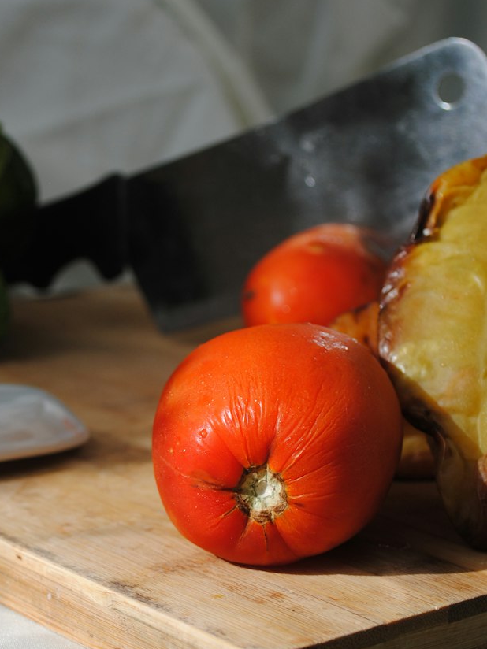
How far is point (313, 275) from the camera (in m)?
0.63
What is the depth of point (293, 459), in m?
0.41
